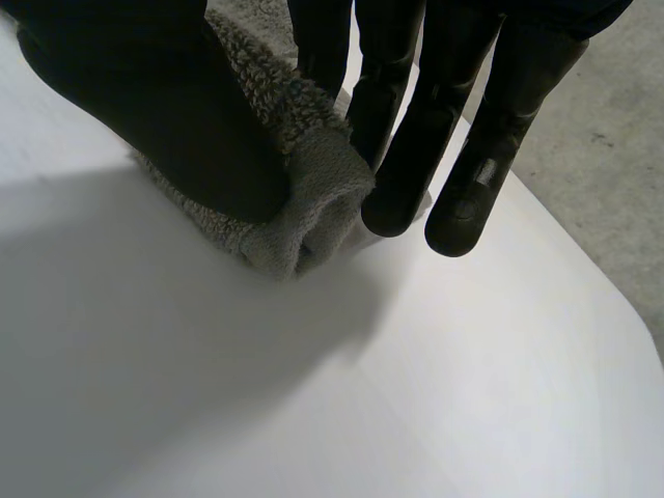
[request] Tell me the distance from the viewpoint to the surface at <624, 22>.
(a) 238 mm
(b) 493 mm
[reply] (b)
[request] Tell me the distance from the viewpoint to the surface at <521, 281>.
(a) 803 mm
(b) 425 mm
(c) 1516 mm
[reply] (b)
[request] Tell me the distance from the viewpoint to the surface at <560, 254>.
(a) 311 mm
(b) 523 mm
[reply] (b)
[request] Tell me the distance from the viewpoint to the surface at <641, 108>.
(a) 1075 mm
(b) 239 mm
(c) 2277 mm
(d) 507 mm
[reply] (d)
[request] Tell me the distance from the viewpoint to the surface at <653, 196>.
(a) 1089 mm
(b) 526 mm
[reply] (b)
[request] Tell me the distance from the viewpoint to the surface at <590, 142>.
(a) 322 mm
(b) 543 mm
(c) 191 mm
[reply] (b)
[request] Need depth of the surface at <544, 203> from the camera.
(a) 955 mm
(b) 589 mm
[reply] (b)
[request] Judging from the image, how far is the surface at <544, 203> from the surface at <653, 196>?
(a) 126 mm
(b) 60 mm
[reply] (a)
